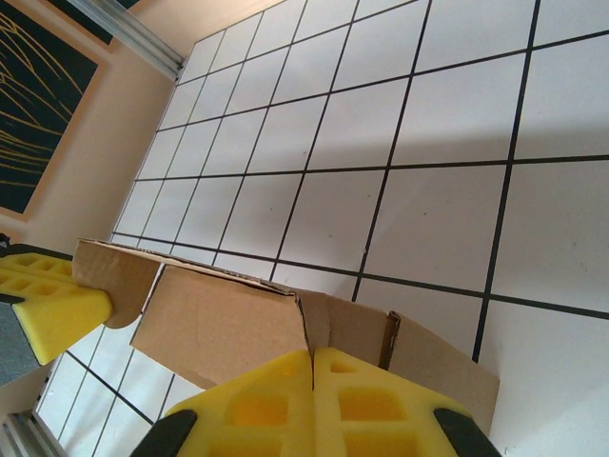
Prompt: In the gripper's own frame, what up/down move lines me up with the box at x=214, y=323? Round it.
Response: 4 cm down

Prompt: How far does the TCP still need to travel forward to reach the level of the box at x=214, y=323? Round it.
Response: 7 cm

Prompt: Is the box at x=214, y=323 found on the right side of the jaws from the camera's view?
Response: no

